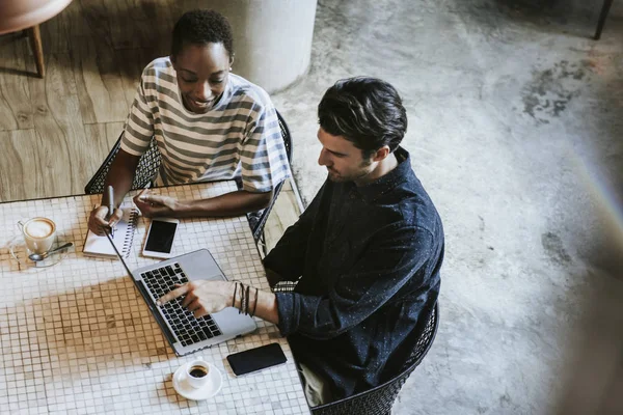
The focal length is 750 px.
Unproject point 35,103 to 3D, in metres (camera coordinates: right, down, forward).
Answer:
(-1.37, -0.52, 3.73)

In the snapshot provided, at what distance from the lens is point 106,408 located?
5.38ft

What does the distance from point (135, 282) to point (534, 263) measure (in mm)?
2054

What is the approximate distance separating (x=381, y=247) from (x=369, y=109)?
334 millimetres

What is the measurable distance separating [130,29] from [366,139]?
9.35ft

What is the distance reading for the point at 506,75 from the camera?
14.5ft

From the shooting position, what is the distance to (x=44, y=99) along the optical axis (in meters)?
3.77

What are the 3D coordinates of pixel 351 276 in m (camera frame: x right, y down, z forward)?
(0.10, 0.17, 1.83)

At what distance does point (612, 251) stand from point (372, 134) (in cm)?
210

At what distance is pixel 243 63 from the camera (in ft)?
12.5

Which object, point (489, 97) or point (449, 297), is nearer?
point (449, 297)

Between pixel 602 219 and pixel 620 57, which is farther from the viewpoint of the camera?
pixel 620 57

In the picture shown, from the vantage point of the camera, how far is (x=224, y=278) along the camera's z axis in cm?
194

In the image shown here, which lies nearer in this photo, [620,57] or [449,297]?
[449,297]

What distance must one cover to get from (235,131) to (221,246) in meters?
0.40

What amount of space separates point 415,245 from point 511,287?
1590 millimetres

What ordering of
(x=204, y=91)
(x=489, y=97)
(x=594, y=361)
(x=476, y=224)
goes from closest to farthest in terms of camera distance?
(x=204, y=91) < (x=594, y=361) < (x=476, y=224) < (x=489, y=97)

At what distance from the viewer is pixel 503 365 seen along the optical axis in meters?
2.93

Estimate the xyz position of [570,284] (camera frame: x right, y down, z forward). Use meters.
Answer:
(1.14, 0.34, 3.29)

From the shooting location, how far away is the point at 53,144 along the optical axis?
11.5 feet

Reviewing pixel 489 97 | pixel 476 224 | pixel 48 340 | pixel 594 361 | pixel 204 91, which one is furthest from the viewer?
pixel 489 97

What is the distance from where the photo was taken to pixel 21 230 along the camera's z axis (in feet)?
6.55

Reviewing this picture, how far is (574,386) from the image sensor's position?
277cm
